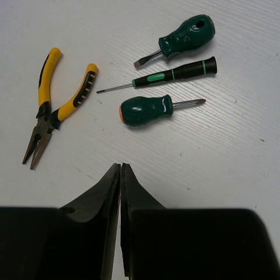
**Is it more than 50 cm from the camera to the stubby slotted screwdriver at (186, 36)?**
no

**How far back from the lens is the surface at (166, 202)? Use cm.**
approx. 27.6 cm

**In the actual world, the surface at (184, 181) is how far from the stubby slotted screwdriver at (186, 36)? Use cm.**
approx. 16.3 cm

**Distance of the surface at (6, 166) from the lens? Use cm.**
approx. 32.1 cm

